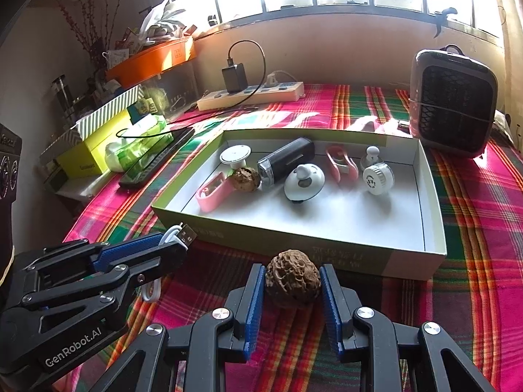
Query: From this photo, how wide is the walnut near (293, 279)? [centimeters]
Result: Roughly 2.8 cm.
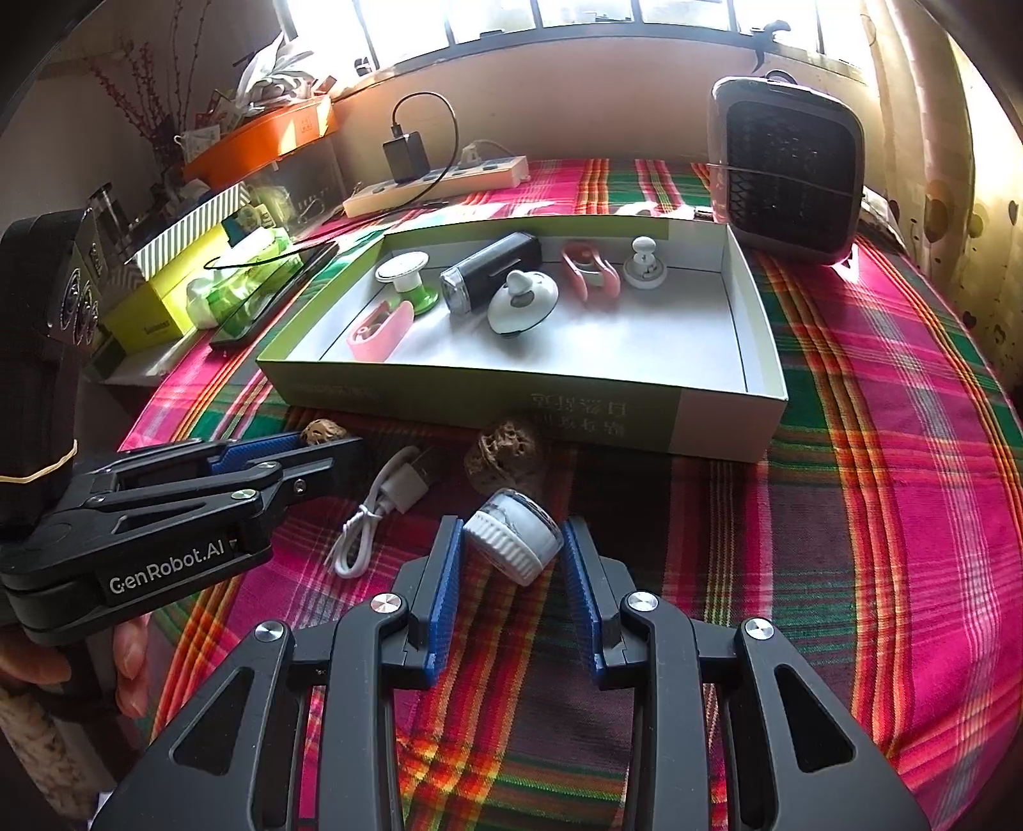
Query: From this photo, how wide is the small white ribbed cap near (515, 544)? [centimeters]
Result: Roughly 2.6 cm.
